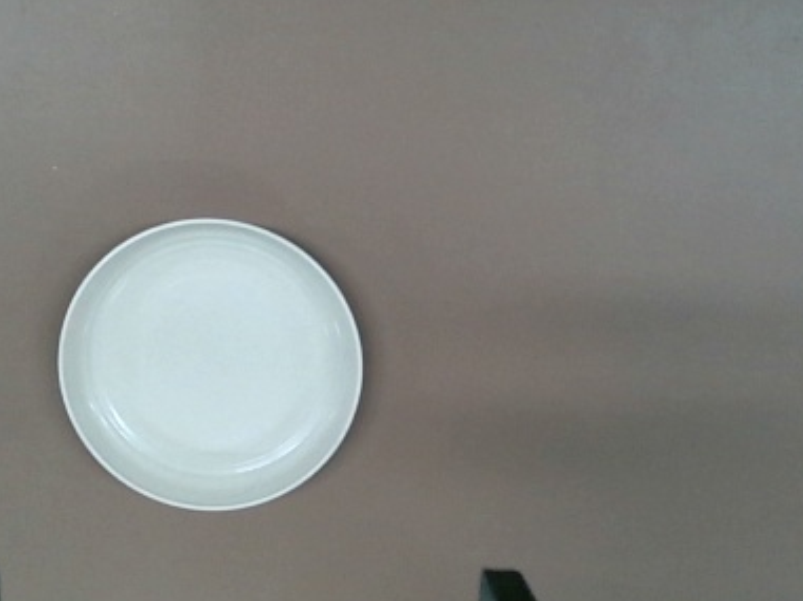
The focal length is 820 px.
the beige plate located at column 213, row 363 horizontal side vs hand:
Left.
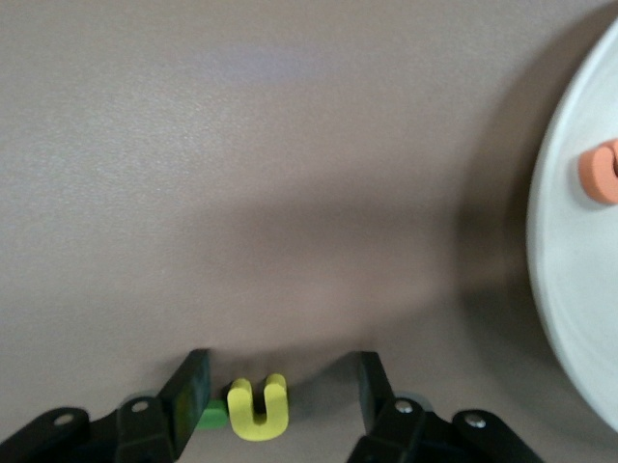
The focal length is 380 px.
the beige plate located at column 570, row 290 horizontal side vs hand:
Right.
